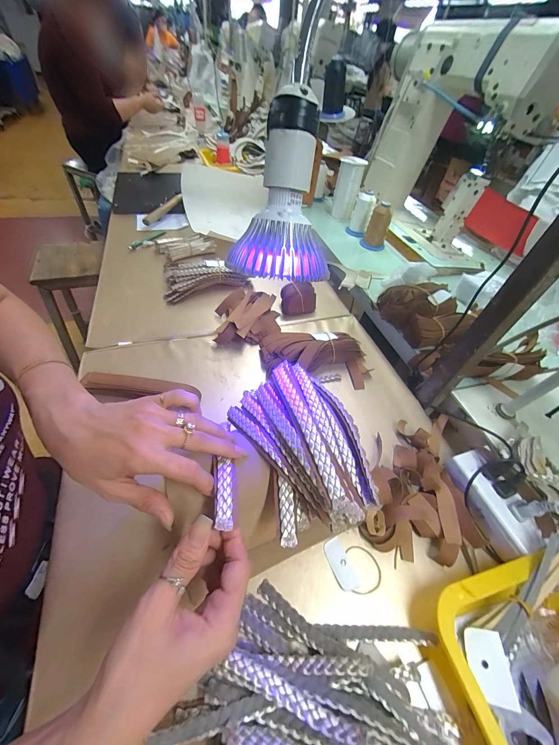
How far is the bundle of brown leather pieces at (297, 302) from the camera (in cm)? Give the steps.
Edges: (297, 281), (297, 317)
Actual size ≈ 7.9 cm
Size in pixels = 317 - 281 = 36 px
Focal length ≈ 280 px
Depth = focal length * actual size / size in pixels = 280 * 7.9 / 36 = 61.4 cm
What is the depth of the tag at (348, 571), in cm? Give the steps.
Edges: (336, 536), (366, 595)
Actual size ≈ 7.5 cm
Size in pixels = sqrt((366 - 336)^2 + (595 - 536)^2) = 66 px
Depth = focal length * actual size / size in pixels = 280 * 7.5 / 66 = 31.8 cm
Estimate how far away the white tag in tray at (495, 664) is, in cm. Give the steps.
Edges: (480, 628), (503, 709)
Actual size ≈ 8.1 cm
Size in pixels = sqrt((503 - 480)^2 + (709 - 628)^2) = 84 px
Depth = focal length * actual size / size in pixels = 280 * 8.1 / 84 = 27.0 cm
